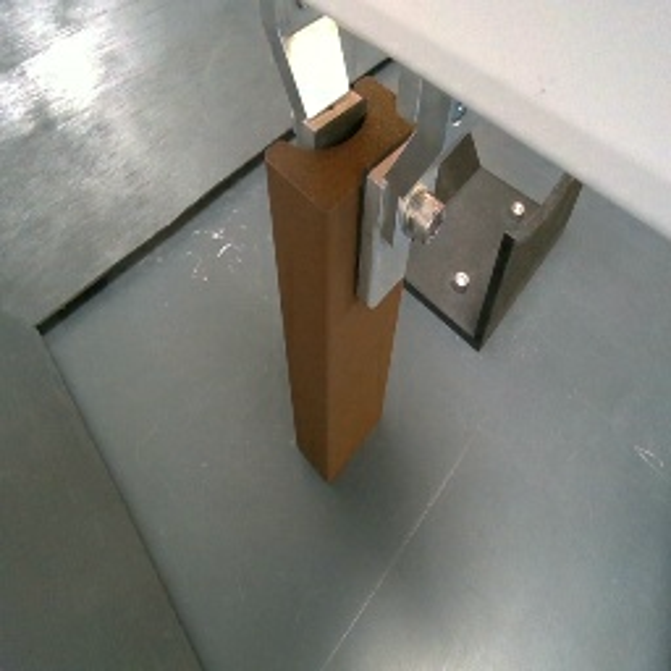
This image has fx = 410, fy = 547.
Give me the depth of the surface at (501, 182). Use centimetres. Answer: 33.4 centimeters
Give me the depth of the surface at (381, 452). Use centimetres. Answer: 24.1 centimeters
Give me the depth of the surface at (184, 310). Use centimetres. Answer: 29.6 centimeters
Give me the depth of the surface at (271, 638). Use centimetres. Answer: 20.0 centimeters
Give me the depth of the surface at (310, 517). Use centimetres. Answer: 22.6 centimeters
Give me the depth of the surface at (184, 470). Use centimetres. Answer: 24.1 centimeters
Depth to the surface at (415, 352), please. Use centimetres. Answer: 27.2 centimeters
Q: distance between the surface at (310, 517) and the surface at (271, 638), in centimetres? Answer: 4.8 centimeters
